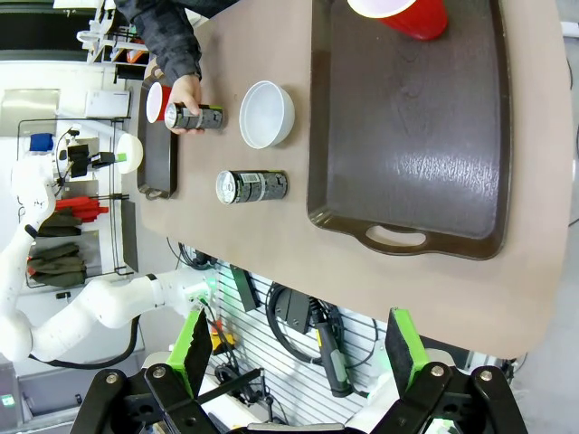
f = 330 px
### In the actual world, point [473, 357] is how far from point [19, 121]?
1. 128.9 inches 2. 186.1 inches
2

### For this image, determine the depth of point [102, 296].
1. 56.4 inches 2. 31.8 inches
2

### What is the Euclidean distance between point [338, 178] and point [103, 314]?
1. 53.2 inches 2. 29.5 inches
2

